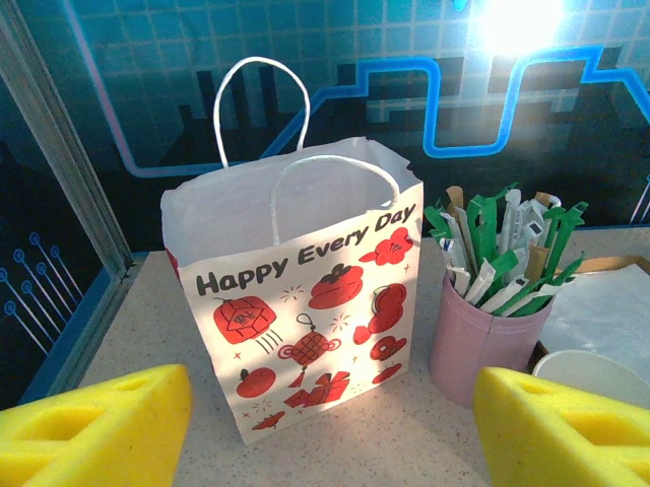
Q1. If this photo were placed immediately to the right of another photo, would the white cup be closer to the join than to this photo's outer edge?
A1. No.

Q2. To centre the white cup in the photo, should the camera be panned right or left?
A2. Right.

